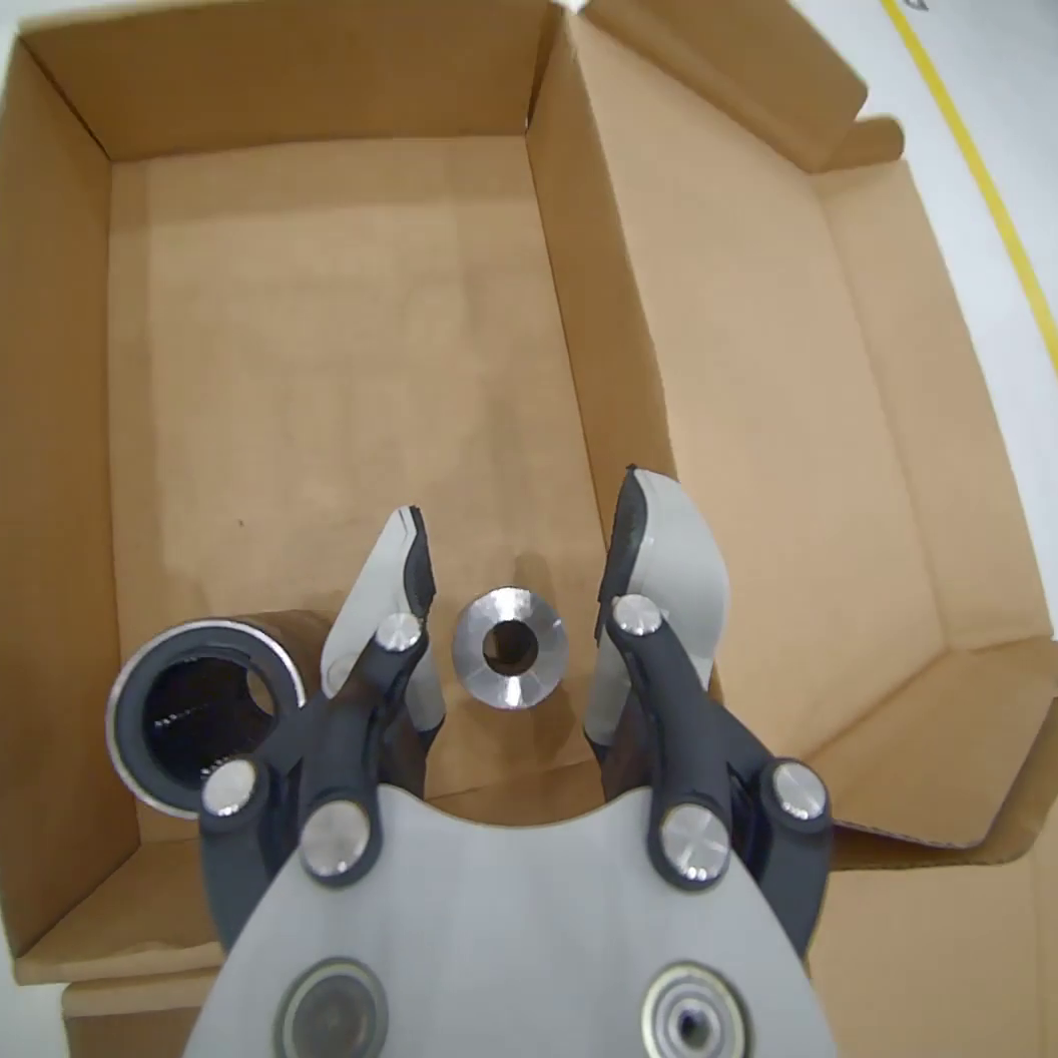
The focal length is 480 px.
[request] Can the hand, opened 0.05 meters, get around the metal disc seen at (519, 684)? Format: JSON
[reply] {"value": true}
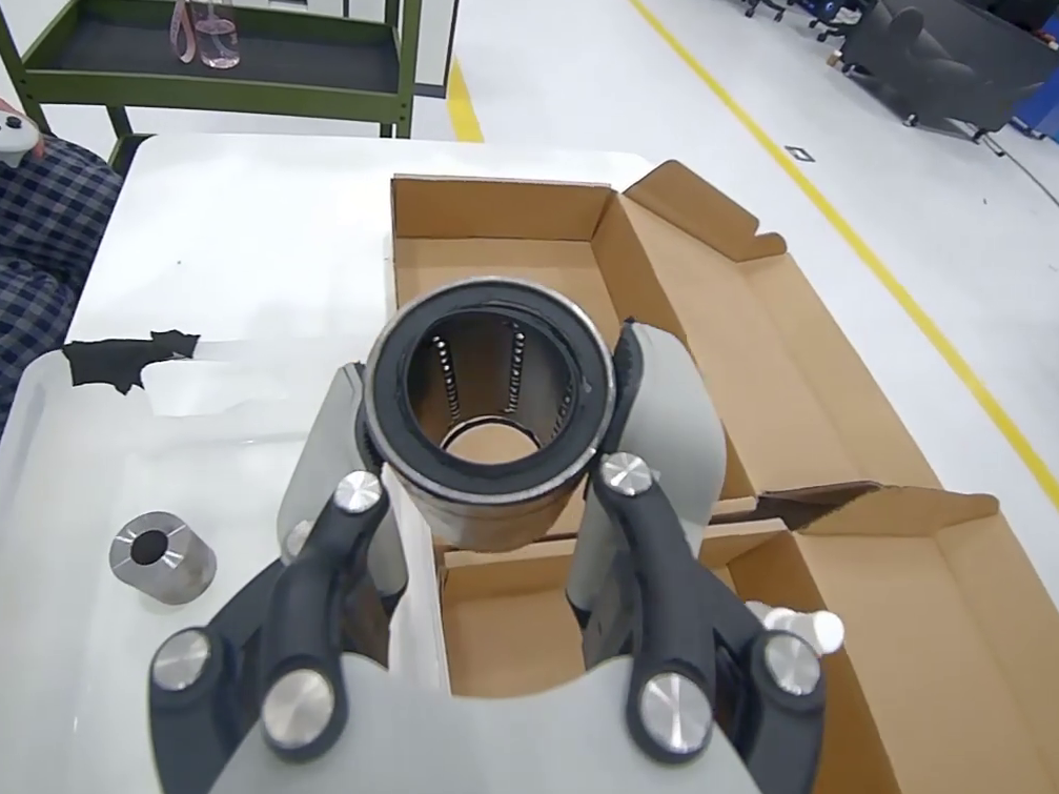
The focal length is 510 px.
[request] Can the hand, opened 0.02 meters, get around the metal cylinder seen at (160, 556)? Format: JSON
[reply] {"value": false}
